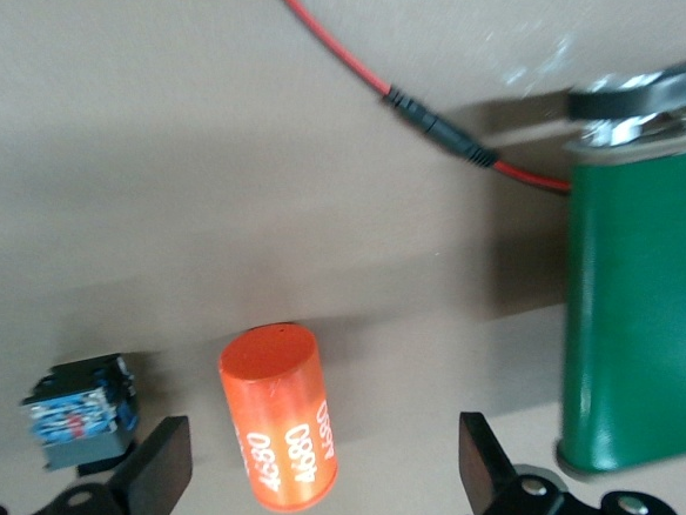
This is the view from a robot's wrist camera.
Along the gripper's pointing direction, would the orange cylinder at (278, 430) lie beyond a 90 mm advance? nope
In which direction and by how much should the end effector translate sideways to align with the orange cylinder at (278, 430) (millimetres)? left by 25
